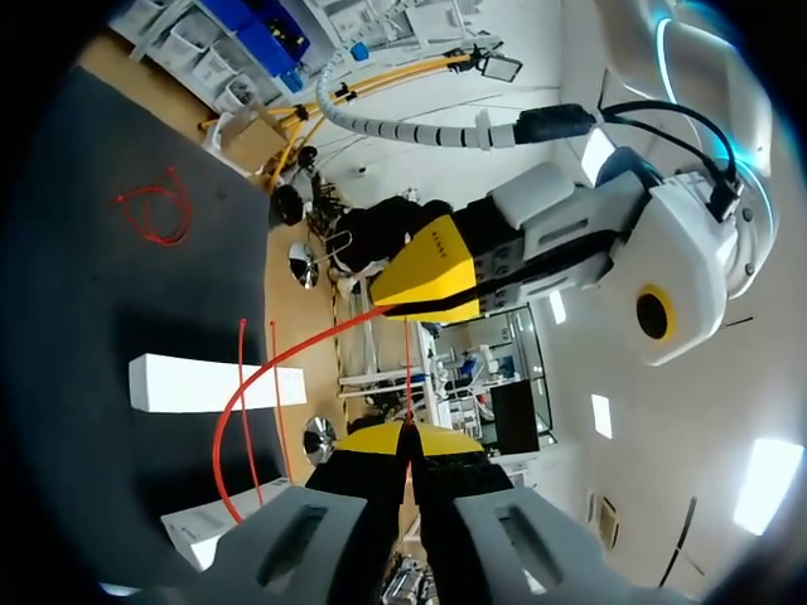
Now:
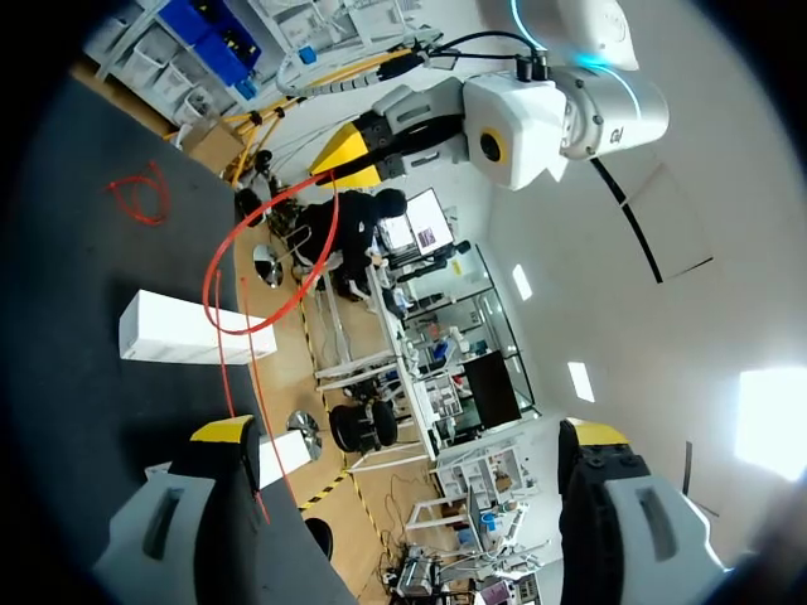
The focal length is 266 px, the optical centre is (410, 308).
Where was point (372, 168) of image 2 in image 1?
[474, 303]
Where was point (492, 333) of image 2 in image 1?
[520, 352]
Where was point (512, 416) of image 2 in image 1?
[530, 447]
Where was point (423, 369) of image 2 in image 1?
[448, 386]
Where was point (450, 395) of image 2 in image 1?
[473, 418]
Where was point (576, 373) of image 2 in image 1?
[599, 407]
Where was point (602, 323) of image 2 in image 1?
[632, 362]
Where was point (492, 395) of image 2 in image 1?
[514, 423]
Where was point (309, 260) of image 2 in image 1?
[347, 266]
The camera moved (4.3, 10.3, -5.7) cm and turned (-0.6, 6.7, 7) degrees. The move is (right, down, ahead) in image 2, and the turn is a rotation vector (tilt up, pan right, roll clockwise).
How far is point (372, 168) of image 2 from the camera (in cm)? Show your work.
Same point in image 1: (474, 303)
Lens distortion: too large to triangulate
Estimated depth ≈ 18.4 cm
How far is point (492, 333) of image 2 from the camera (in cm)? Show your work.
Same point in image 1: (520, 352)
Lens distortion: too large to triangulate
Estimated depth ≈ 548.7 cm
